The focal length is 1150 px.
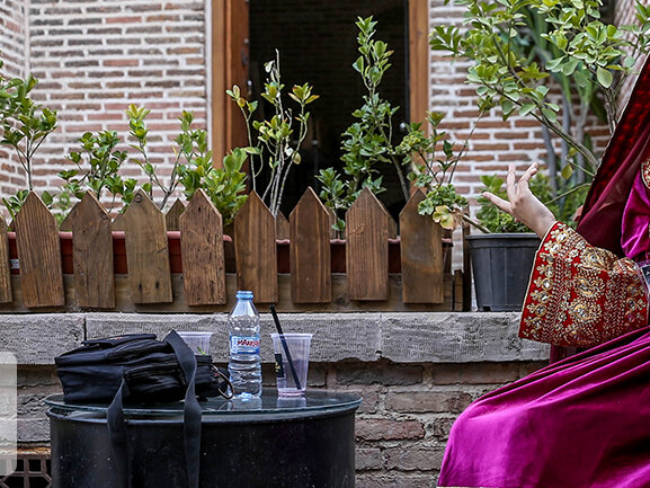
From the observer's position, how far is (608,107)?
775 centimetres

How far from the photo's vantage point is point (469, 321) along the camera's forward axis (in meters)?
3.99

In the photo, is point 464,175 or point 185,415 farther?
point 464,175

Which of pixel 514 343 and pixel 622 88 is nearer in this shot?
pixel 514 343

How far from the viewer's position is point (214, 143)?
8.86m

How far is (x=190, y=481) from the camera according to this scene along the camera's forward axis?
2691mm

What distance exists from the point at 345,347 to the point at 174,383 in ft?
3.95

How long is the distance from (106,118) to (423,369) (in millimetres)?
5624

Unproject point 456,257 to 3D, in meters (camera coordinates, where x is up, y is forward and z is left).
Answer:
(-0.10, 8.39, -0.96)

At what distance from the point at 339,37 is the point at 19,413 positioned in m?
11.5

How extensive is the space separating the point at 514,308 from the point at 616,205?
1.37 m

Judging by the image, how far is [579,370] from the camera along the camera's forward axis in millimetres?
2623

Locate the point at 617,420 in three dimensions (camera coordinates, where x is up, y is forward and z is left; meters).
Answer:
(-0.37, 2.41, -0.62)

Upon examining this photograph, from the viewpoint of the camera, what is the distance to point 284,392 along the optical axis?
3.12 m

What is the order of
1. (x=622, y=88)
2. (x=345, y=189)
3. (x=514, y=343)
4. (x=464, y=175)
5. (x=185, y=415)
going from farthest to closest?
(x=464, y=175) → (x=622, y=88) → (x=345, y=189) → (x=514, y=343) → (x=185, y=415)

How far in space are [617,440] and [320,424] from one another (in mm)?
789

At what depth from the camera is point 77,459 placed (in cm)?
285

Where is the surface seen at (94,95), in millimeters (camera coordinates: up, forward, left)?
(1159, 9106, 1780)

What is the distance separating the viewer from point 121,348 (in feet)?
9.74

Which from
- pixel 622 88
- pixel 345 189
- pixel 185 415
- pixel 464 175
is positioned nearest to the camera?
pixel 185 415

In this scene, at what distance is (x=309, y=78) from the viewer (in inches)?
598

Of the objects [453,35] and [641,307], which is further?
[453,35]

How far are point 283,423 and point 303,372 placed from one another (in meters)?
0.36
